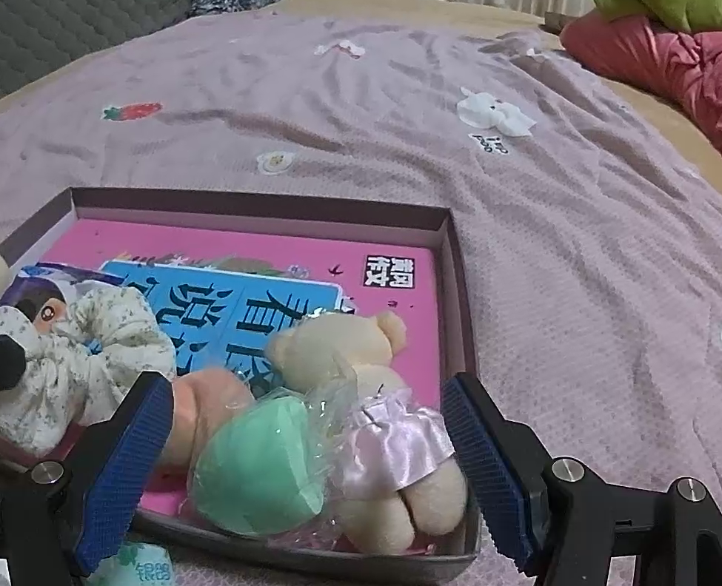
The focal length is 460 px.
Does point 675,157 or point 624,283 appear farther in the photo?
point 675,157

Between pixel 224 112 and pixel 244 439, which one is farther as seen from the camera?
pixel 224 112

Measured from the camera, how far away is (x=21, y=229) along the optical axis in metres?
0.261

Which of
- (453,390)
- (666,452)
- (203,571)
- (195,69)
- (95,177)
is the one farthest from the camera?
(195,69)

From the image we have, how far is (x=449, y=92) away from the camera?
20.13 inches

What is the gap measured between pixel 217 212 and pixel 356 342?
178 millimetres

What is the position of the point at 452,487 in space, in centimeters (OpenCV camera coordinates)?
(3.3, 6.8, 14.9)

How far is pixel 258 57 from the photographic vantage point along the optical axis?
59.5 centimetres

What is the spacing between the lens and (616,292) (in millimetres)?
270

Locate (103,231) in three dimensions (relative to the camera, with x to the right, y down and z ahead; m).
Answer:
(-0.195, -0.045, 0.306)

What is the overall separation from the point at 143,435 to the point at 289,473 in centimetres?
4.2

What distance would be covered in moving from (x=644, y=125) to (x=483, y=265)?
0.410 meters

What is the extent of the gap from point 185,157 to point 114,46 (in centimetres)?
69.3

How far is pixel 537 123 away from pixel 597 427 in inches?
14.89

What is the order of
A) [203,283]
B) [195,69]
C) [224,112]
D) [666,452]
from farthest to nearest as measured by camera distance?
[195,69] > [224,112] > [203,283] > [666,452]

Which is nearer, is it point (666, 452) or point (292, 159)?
point (666, 452)

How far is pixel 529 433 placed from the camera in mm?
92

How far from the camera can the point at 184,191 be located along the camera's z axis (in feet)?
1.003

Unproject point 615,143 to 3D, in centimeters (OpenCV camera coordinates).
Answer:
(29.4, -16.2, 44.3)

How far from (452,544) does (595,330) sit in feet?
0.541

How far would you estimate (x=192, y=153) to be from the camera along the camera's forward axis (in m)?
0.394

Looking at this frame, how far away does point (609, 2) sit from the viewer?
0.670 meters

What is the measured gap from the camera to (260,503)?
0.119m
